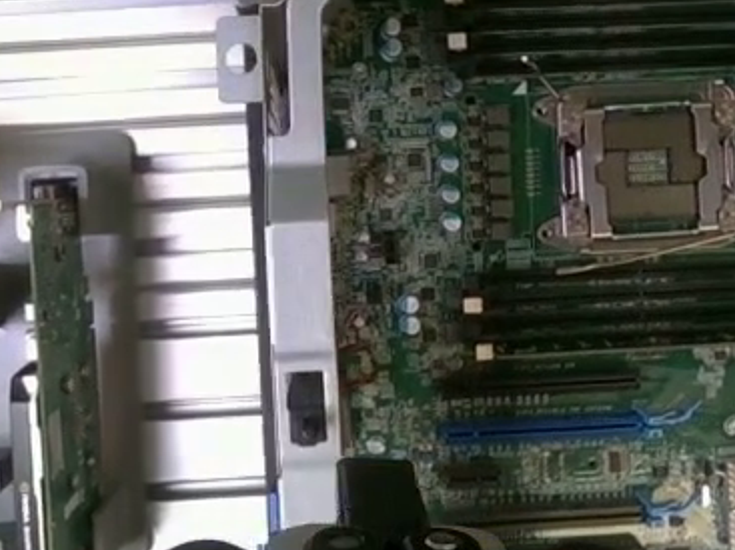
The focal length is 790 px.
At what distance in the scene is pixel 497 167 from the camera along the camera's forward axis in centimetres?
35.1

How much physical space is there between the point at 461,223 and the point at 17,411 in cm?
20.1

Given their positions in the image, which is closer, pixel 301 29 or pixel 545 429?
pixel 301 29

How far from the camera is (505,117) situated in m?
0.35

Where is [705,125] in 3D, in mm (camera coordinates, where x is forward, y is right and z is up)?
(358, 151, 67)

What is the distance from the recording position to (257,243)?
36.6 cm

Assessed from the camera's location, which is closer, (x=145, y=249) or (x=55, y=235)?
(x=55, y=235)

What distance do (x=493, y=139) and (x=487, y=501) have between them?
16.4 centimetres

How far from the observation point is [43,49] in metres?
0.36

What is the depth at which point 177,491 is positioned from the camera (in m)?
0.38

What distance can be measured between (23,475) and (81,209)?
0.11 meters

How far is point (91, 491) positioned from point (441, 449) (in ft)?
0.51

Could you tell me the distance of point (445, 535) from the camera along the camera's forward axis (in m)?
0.12

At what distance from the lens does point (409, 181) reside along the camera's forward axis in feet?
1.17

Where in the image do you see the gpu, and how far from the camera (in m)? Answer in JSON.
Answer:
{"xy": [61, 383], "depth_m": 0.311}

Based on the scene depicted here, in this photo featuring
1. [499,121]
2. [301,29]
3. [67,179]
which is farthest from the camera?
[499,121]

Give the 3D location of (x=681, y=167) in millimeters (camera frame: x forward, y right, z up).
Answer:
(362, 141, 49)

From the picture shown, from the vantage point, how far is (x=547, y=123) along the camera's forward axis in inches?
14.12
